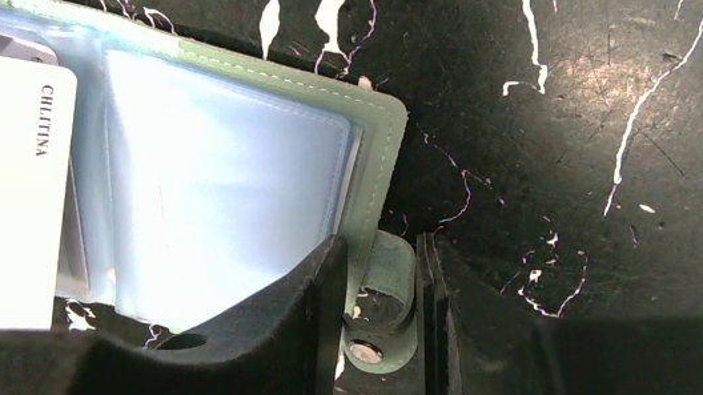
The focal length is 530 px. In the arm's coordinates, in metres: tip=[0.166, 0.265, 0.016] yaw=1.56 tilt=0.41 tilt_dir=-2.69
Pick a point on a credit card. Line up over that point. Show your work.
Credit card: pixel (28, 96)
Spot straight below the gripper: (381, 243)
Error right in the picture ≈ -0.084 m
Error up in the picture ≈ 0.042 m
Picture right, in the arm's axes = (cos(yaw), sin(yaw)) = (cos(1.56), sin(1.56)) = (0.011, 1.000)
Picture up, in the arm's axes = (-sin(yaw), cos(yaw)) = (-1.000, 0.011)
Move = error right × picture right + error up × picture up = -0.084 × (0.011, 1.000) + 0.042 × (-1.000, 0.011) = (-0.043, -0.084) m
Goal = tip + move = (0.166, 0.265) + (-0.043, -0.084) = (0.123, 0.181) m
Distance to move = √((-0.043)² + (-0.084)²) = 0.094 m
Lined up before moving (within 0.02 m)? 0.094 ≥ 0.02, so no
